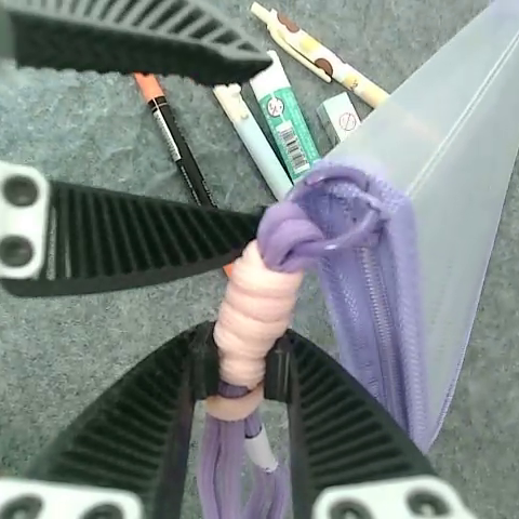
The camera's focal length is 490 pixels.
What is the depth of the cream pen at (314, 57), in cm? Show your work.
Real span ~ 1.4 cm
Opposite edges: (307, 67), (323, 46)
Span in pixels = sqrt((323 - 307)**2 + (67 - 46)**2) = 26 px
Distance = focal length * real span / span in pixels = 490 * 1.4 / 26 = 26.4 cm
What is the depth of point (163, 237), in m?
0.106
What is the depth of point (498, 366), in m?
0.311
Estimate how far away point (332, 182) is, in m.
0.113
